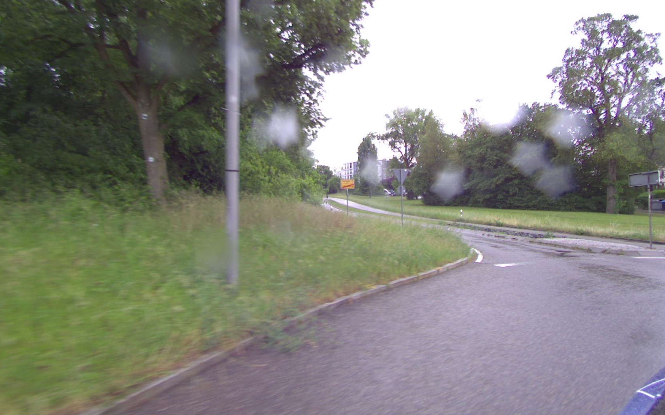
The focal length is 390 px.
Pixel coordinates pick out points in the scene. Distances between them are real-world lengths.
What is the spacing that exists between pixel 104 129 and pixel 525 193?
49.7 metres

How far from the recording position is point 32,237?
530cm

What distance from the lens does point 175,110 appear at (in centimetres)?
1028

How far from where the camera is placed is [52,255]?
454cm

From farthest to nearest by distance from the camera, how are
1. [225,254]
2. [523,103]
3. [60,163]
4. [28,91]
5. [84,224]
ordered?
[523,103]
[28,91]
[60,163]
[84,224]
[225,254]

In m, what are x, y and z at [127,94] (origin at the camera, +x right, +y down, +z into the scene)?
(-5.28, -2.81, 10.12)

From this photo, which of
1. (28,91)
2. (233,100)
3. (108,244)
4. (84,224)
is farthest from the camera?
(28,91)

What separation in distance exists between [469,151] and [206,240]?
56.9 meters

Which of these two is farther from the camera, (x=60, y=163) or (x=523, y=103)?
(x=523, y=103)

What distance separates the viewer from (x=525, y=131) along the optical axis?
180ft

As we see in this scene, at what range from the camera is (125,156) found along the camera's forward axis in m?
15.8

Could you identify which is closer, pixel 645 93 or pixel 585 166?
pixel 645 93

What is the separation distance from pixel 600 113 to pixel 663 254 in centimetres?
3509

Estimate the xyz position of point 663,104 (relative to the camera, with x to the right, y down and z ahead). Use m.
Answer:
(38.19, -11.46, 45.03)

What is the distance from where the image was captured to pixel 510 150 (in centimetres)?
5585

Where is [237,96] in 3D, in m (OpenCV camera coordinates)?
(-1.18, -1.33, 4.89)

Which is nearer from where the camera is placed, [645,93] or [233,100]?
[233,100]

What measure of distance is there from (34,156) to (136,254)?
9131 millimetres

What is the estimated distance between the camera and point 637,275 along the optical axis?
28.1 feet

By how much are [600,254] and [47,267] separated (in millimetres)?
13805

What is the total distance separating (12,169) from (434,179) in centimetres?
6378

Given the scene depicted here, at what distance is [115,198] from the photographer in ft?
30.4

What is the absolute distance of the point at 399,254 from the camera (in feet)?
21.9
